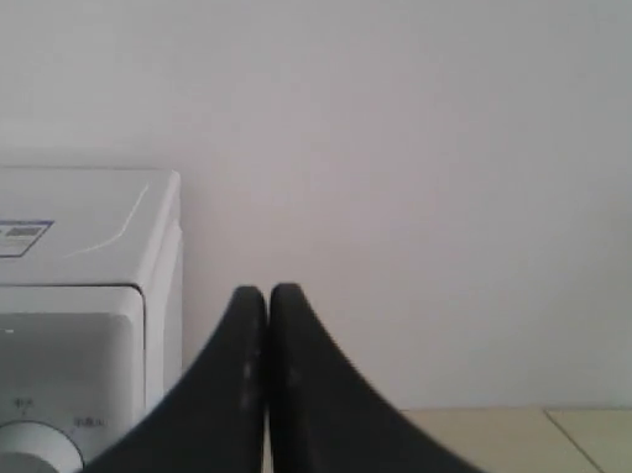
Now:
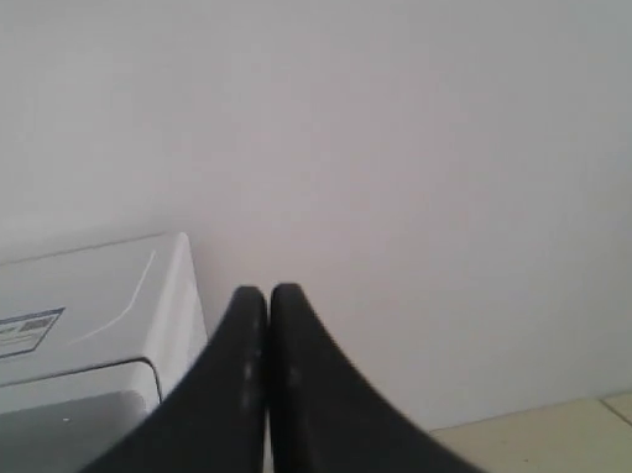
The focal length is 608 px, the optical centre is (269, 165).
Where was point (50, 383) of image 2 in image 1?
[36, 292]
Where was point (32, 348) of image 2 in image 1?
[19, 254]
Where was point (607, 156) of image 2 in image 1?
[606, 178]
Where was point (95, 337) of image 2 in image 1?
[85, 256]
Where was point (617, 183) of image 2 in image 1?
[609, 207]
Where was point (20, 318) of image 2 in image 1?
[7, 222]
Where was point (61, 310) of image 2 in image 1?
[49, 223]
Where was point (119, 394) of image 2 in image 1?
[107, 316]
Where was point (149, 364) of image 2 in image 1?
[138, 291]
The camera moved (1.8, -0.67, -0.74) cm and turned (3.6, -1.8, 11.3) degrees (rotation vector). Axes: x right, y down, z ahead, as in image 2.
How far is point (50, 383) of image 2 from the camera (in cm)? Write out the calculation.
Same point in image 1: (36, 292)
Lens distortion: small
With the camera's turn undone = (36, 292) rotated by (-3.6, 1.8, -11.3) degrees = (87, 373)
Shift in x = 87 − 50 = 37 px
Pixels from centre = 87 − 269 = -182 px
Depth = (focal length × move right − pixels from centre × move ahead) / shift = (608 × 1.8 − (-182) × (-0.74)) / 37 = (1094.4 − 134.68) / 37 = 959.72 / 37 = 25.9 cm
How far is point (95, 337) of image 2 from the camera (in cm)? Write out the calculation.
Same point in image 1: (85, 256)
Lens distortion: small
With the camera's turn undone = (85, 256) rotated by (-3.6, 1.8, -11.3) degrees = (128, 327)
Shift in x = 128 − 95 = 33 px
Pixels from centre = 128 − 269 = -141 px
Depth = (focal length × move right − pixels from centre × move ahead) / shift = (608 × 1.8 − (-141) × (-0.74)) / 33 = (1094.4 − 104.34) / 33 = 990.06 / 33 = 30.0 cm
